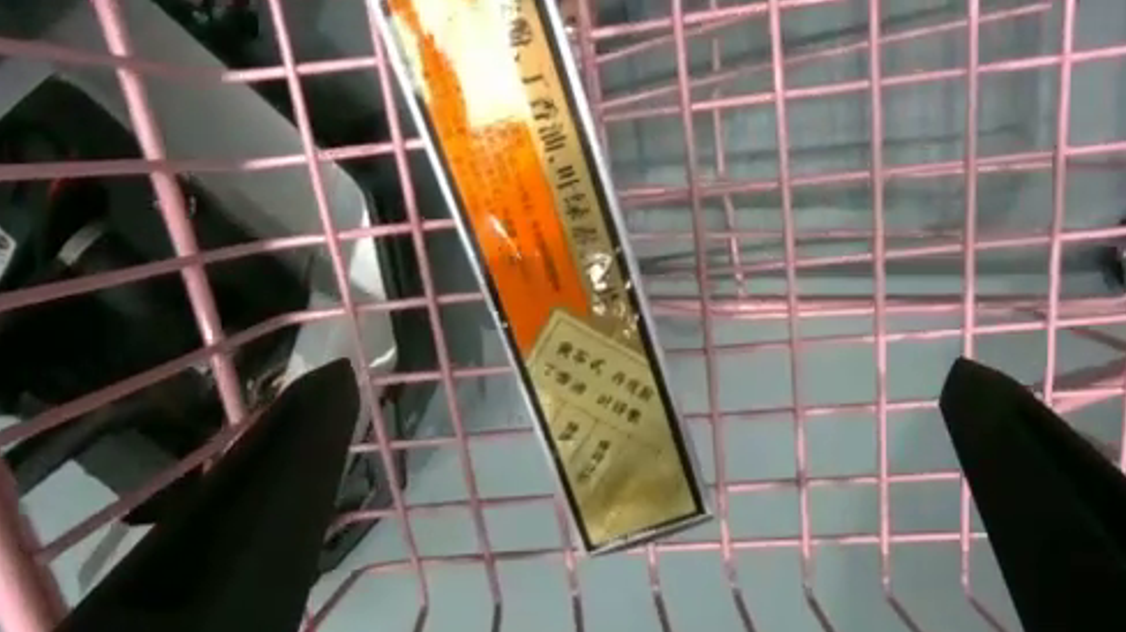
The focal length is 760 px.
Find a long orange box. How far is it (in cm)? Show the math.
Position in the image: (543, 252)
Opposite edges: (483, 279), (622, 235)
Apparent span = √((622 − 483)² + (279 − 235)²) = 146 px
True span ≈ 3.2 cm
Distance from the camera = focal length × true span / apparent span = 760 × 3.2 / 146 = 16.7 cm
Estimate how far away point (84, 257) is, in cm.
67.2
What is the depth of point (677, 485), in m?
0.188
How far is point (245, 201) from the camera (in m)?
0.637
